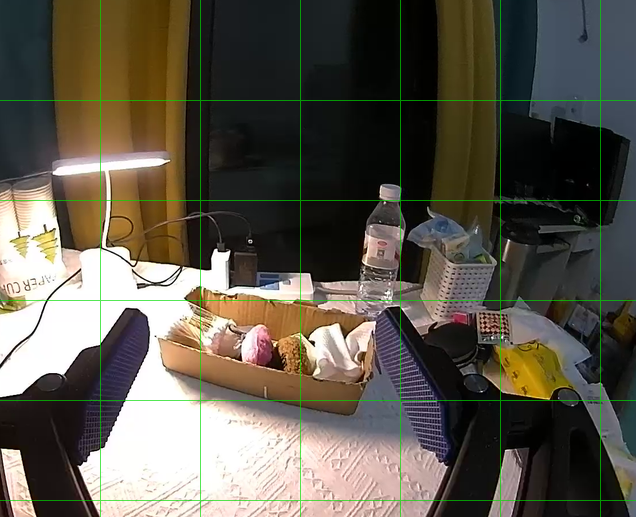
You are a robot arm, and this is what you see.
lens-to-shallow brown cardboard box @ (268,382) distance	39.7 cm.
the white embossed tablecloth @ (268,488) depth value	30.8 cm.
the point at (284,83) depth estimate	89.5 cm.
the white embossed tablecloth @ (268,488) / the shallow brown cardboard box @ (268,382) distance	12.9 cm.
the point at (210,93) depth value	82.7 cm.
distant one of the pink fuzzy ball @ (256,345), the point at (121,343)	The pink fuzzy ball @ (256,345).
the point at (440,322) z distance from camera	59.6 cm.
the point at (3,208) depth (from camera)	37.8 cm.
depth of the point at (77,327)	45.4 cm.
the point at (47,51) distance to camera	46.9 cm.
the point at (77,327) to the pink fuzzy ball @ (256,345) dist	30.9 cm.
